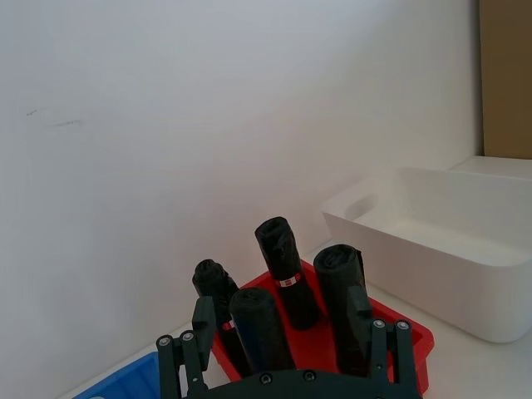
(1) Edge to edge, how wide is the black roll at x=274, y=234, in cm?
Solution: 3.9 cm
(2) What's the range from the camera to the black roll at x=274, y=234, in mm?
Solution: 395 mm
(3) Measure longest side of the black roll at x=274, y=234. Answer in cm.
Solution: 15.9 cm
